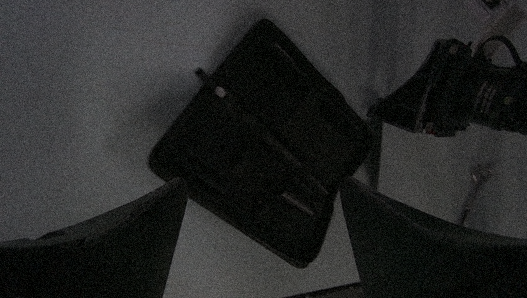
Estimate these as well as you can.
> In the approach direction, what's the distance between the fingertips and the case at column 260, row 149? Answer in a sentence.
The approach-axis offset between the TCP and the case at column 260, row 149 is 4.6 inches.
